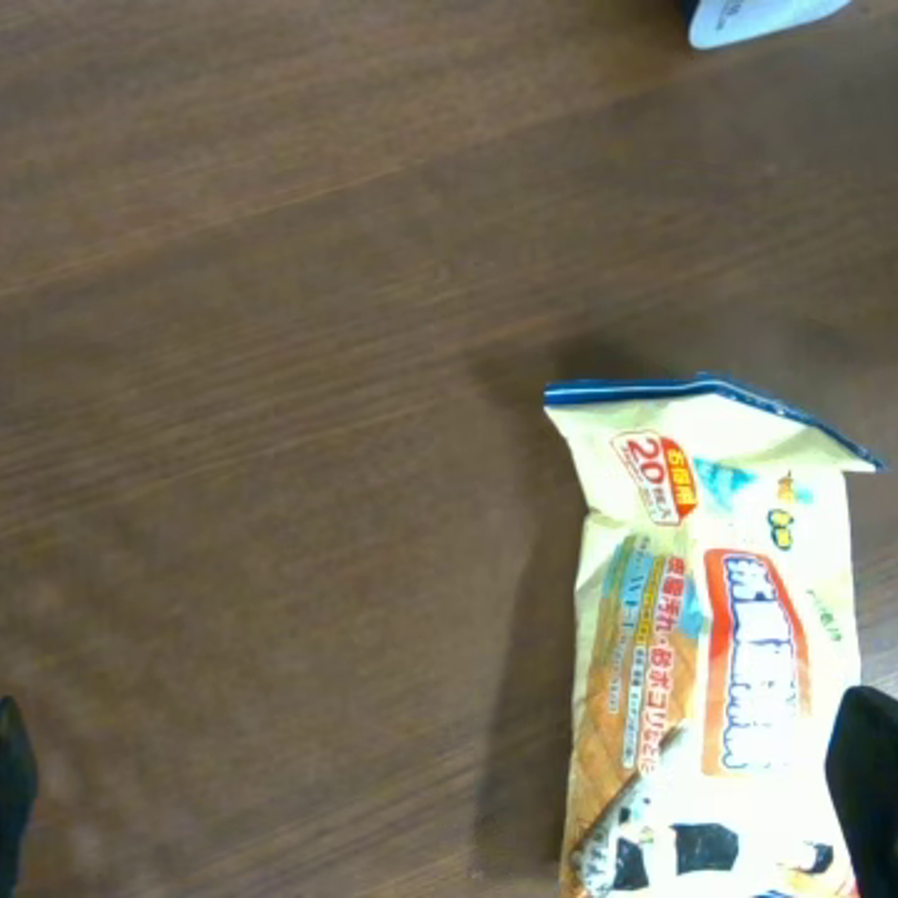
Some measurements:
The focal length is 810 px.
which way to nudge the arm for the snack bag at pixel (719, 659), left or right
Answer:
Confirmed: right.
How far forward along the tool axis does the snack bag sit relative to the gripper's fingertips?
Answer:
Around 160 mm to go.
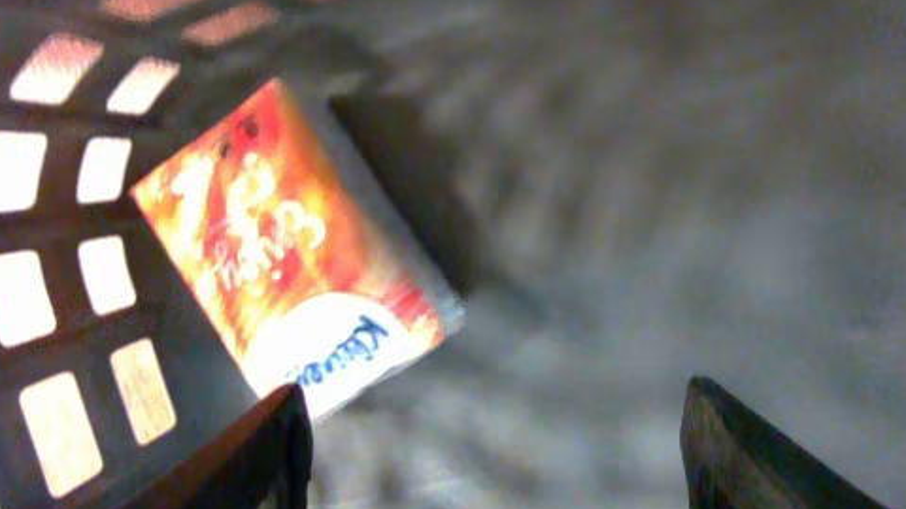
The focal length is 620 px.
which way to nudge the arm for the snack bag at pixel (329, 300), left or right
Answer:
Confirmed: left.
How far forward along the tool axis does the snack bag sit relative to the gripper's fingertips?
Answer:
Around 82 mm to go.
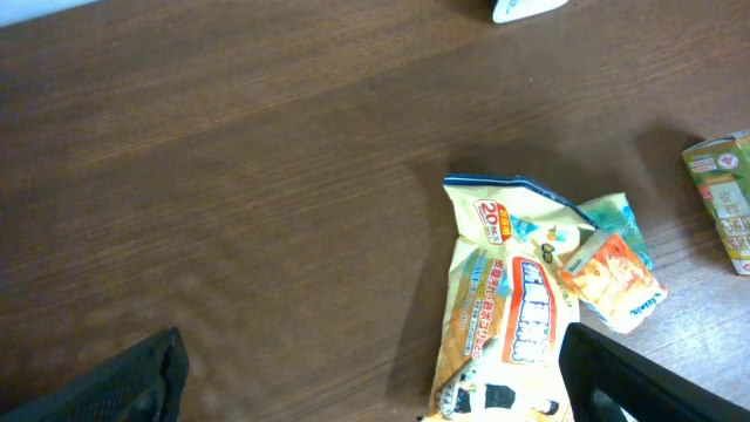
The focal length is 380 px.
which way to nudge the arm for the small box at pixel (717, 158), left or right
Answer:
Confirmed: right.
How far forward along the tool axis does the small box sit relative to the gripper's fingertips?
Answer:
Around 263 mm to go.
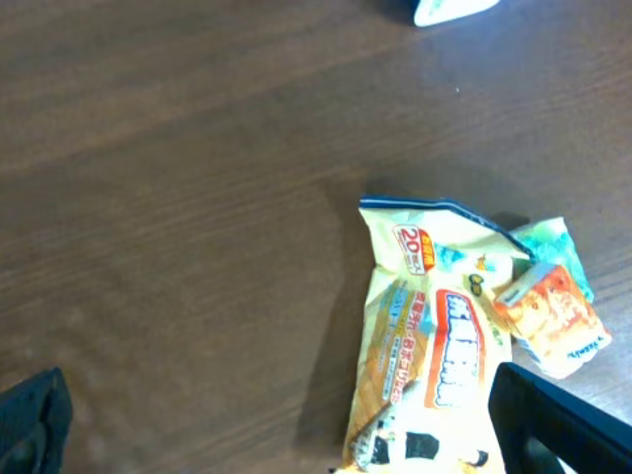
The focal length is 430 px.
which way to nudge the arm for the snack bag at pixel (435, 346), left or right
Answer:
Confirmed: right.
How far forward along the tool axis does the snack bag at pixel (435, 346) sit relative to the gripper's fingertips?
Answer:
Around 160 mm to go.
